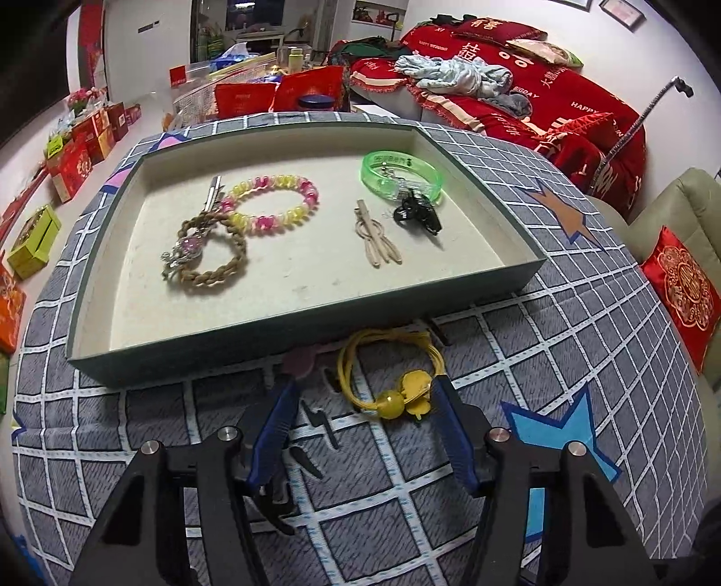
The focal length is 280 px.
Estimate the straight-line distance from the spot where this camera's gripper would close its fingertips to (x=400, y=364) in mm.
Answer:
23

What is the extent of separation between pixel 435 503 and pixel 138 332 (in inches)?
7.16

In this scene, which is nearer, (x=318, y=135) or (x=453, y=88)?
(x=318, y=135)

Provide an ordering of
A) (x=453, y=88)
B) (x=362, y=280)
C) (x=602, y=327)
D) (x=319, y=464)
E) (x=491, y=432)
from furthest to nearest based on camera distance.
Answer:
(x=453, y=88), (x=602, y=327), (x=362, y=280), (x=319, y=464), (x=491, y=432)

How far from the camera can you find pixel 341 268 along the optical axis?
0.166 m

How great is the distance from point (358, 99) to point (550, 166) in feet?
7.193

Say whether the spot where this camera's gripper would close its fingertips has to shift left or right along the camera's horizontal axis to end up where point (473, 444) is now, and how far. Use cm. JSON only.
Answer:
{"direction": "right", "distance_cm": 3.3}

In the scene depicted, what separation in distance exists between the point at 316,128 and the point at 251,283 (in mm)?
181

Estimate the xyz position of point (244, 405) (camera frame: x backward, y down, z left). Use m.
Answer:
(-0.116, 0.045, 0.056)

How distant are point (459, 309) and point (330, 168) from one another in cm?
17.1

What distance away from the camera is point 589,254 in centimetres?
25.6

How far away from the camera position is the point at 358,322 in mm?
133

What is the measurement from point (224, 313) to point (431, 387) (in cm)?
11.2

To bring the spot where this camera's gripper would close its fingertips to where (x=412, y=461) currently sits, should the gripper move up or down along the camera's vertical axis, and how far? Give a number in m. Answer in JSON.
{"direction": "down", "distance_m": 0.037}

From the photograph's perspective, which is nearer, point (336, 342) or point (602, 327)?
point (336, 342)

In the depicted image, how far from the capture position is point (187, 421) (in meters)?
0.105

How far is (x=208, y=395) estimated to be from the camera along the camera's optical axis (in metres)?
0.114

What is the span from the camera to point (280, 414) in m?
0.095

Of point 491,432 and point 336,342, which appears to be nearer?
point 491,432

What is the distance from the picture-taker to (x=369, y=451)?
0.115 metres

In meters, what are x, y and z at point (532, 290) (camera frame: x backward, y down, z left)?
(-0.193, -0.015, -0.135)

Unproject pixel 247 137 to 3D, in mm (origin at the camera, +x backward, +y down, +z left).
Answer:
(-208, -160, 109)

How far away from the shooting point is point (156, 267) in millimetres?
147

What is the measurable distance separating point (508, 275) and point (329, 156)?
20.2cm

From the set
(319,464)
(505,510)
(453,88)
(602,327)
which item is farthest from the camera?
(453,88)

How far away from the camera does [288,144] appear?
0.747 ft

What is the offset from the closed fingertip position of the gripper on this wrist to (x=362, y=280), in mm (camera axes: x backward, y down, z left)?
(-34, -51, 1)
